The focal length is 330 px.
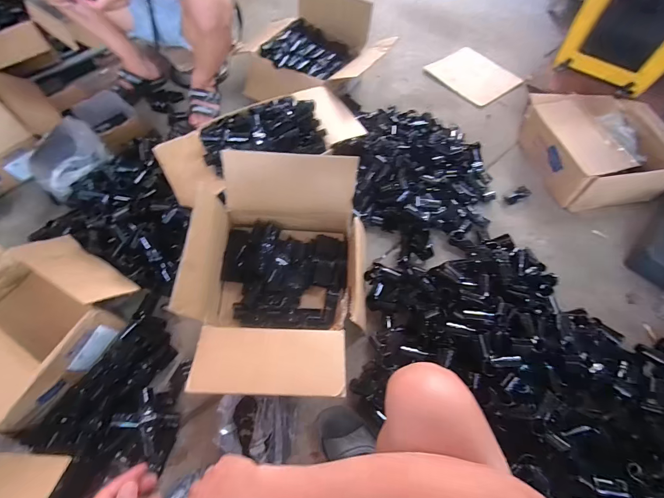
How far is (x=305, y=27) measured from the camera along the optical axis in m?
1.321

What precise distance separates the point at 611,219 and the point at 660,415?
598 millimetres

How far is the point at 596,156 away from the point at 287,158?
2.855 ft

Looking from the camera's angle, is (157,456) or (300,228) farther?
(300,228)

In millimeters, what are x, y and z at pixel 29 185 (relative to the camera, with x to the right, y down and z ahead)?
(-932, -196, 994)

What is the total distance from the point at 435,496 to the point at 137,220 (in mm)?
864

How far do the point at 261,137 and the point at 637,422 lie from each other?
107.5cm

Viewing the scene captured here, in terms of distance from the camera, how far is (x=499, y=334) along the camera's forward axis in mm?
664

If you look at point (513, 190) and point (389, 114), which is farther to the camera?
point (389, 114)

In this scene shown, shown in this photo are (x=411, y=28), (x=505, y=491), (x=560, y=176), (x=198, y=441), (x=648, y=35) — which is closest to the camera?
(x=505, y=491)

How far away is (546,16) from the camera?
1.826 meters

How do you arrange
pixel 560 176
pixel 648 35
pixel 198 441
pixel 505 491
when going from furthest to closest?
pixel 648 35 → pixel 560 176 → pixel 198 441 → pixel 505 491

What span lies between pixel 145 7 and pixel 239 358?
4.112ft

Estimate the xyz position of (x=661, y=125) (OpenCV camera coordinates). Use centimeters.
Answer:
(107.0, -40.0, 112.1)

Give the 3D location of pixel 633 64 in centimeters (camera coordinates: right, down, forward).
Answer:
(103.1, -63.0, 118.2)

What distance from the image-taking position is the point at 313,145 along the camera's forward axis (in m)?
0.951

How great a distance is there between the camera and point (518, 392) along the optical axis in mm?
624

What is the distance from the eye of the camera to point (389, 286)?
2.904 ft

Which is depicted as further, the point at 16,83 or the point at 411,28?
the point at 411,28

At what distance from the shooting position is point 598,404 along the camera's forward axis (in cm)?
73.1

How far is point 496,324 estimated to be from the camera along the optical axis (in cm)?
67.6

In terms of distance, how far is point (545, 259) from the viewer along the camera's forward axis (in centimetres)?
95.6

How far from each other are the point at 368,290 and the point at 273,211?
315mm
